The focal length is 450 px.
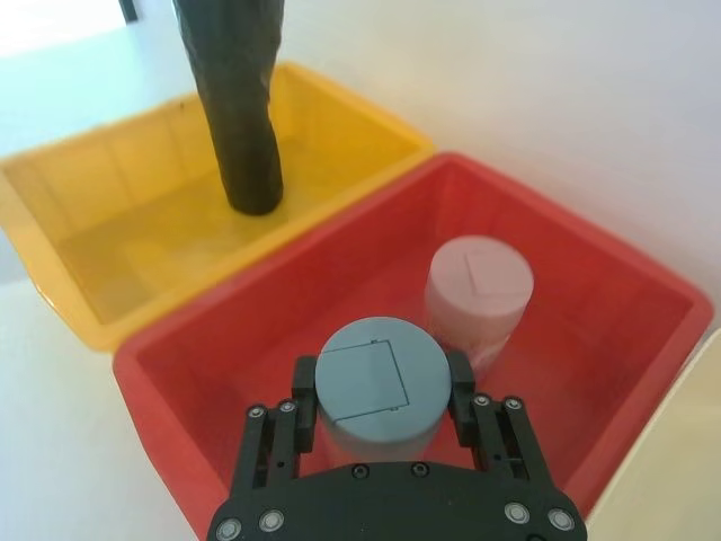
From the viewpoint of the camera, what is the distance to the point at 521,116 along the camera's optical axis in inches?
11.32

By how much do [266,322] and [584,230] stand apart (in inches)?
6.65

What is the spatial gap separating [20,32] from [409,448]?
0.601 meters

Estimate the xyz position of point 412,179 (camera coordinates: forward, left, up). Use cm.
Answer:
(24.6, -3.2, 5.1)

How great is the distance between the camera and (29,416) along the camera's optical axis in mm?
220

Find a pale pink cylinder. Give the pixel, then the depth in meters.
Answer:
(479,283), 0.149 meters

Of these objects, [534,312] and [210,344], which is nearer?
[210,344]

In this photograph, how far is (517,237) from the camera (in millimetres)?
254

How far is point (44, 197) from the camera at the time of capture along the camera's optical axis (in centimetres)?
27.2

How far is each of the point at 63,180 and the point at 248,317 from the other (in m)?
0.164

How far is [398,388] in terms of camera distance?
14.6 cm

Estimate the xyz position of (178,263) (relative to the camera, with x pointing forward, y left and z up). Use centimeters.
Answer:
(28.1, 11.2, 0.5)

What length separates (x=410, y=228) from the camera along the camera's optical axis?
268 millimetres

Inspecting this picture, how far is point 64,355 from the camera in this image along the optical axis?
0.238m

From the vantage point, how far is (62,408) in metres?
0.220

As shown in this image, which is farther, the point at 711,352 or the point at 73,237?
the point at 73,237

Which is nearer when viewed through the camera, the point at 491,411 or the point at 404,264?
the point at 491,411

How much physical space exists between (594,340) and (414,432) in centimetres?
15.5
